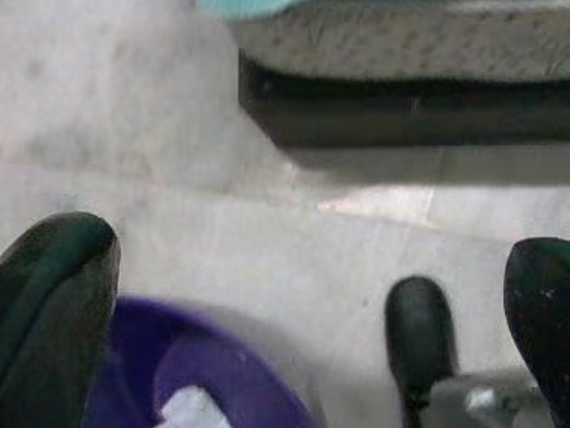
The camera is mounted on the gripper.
From the camera's viewpoint, is point 442,318 closer in than point 492,65?
Answer: No.
Given point 251,41 and point 23,171, return the one farther from the camera.
Answer: Point 23,171.
Could you estimate how far point 460,27 is from the camera? Roughly is fine.
Answer: 32 cm.
